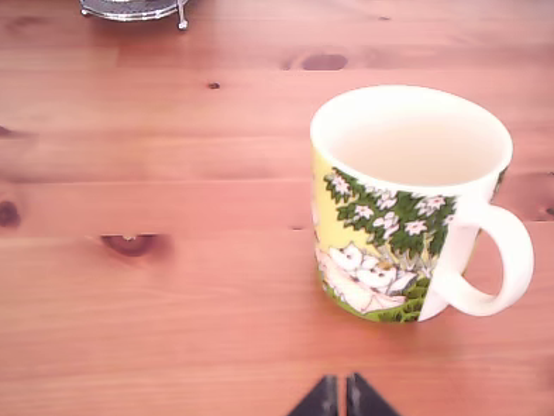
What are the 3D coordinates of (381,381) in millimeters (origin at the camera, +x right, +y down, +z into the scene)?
(43, 72, 257)

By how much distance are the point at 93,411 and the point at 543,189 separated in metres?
0.265

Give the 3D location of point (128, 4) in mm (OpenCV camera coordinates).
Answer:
(-121, -166, 548)

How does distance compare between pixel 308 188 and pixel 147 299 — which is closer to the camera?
pixel 147 299

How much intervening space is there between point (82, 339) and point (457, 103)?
195 mm

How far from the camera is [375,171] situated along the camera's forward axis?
1.011 feet

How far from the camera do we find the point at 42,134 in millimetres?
396

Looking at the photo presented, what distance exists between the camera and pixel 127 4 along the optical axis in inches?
21.56

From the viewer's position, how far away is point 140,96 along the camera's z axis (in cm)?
43.4

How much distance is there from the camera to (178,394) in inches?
9.94

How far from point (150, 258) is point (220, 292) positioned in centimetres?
4.2

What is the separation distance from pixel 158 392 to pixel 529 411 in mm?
149

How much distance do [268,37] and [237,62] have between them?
5.2cm

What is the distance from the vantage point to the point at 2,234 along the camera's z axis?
1.076 ft

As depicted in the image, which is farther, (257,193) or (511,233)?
(257,193)

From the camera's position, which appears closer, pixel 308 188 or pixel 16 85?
pixel 308 188

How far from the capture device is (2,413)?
0.246 metres

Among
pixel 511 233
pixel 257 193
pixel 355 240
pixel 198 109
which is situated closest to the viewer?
pixel 511 233

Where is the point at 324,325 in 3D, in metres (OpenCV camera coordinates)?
(0.021, 0.052, 0.280)

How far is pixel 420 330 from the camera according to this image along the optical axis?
27.8 centimetres

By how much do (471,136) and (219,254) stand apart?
0.432 ft

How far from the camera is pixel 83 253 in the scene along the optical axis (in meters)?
0.316

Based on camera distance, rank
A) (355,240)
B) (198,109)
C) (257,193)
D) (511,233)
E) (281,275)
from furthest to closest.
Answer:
1. (198,109)
2. (257,193)
3. (281,275)
4. (355,240)
5. (511,233)
